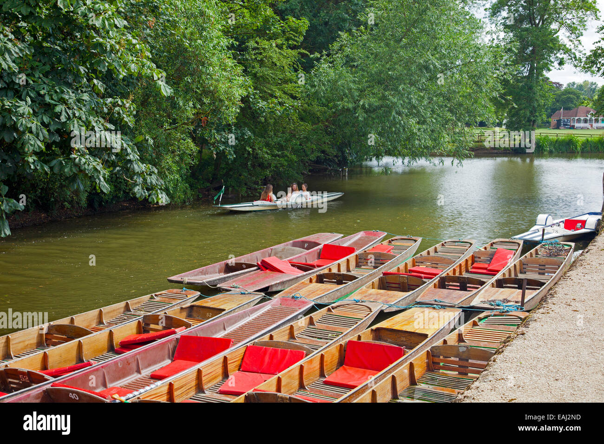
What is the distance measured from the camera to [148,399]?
529 centimetres

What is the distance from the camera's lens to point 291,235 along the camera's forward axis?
1614 cm

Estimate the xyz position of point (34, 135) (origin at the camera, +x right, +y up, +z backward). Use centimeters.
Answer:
(-360, 117, -698)

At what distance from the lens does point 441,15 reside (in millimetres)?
20812

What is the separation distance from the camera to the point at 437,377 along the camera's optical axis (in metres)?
6.20

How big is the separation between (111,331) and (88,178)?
2.27 meters

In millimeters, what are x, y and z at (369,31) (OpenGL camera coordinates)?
(2915, 8262, -22531)

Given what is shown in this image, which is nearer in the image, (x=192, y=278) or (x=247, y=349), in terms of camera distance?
(x=247, y=349)

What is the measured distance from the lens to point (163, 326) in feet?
25.4

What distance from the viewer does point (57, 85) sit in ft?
25.6

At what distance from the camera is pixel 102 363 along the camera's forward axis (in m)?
6.12

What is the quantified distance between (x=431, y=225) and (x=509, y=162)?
2500cm

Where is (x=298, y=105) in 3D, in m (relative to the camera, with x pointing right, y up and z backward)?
(-0.16, 5.21, -23.12)

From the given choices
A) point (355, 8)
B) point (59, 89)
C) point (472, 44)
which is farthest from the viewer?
point (355, 8)

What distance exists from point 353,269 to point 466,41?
567 inches

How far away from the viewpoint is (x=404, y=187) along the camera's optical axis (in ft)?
89.6

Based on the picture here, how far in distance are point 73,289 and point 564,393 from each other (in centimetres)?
946

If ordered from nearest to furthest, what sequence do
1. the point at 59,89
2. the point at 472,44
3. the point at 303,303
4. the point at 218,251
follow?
the point at 59,89, the point at 303,303, the point at 218,251, the point at 472,44

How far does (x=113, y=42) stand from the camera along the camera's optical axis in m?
7.75

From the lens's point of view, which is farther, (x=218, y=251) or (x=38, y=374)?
(x=218, y=251)

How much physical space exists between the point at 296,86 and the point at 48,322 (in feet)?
55.7

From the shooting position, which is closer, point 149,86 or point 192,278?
point 192,278

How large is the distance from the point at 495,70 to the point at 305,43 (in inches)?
418
